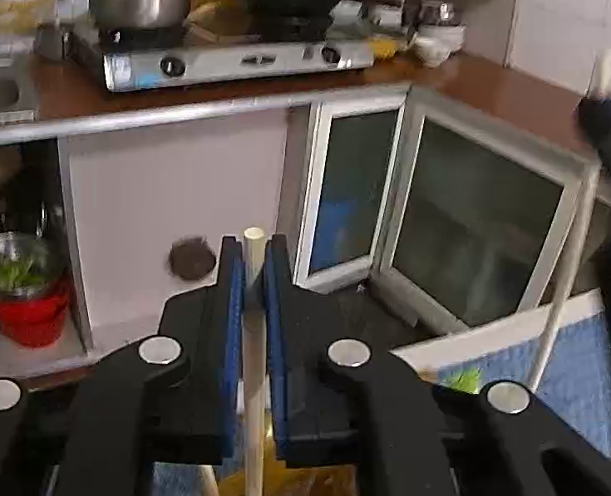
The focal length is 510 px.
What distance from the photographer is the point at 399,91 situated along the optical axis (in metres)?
1.288

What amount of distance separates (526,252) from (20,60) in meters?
1.363

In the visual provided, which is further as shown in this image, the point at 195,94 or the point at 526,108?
the point at 526,108

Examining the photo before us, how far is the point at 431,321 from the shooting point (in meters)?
1.487

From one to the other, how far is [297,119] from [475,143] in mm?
444

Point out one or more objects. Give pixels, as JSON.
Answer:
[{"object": "chopstick", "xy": [252, 436]}]

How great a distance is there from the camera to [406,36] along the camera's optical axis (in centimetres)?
153.1

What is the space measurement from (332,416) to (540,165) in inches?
44.23

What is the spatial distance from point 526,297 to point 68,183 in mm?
1068

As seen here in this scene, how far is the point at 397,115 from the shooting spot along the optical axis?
52.94 inches

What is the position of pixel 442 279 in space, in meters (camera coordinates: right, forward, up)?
(0.393, 1.449, -0.102)

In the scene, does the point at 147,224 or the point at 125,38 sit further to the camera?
the point at 147,224

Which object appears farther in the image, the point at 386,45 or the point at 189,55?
the point at 386,45

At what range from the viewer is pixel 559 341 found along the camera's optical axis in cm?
52.8

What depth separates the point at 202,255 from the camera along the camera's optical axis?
1.297m

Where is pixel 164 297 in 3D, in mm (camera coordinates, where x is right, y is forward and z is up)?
(-363, 1309, -137)

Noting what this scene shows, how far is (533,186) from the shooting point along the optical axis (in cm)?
109.4

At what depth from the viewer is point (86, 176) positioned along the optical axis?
966mm
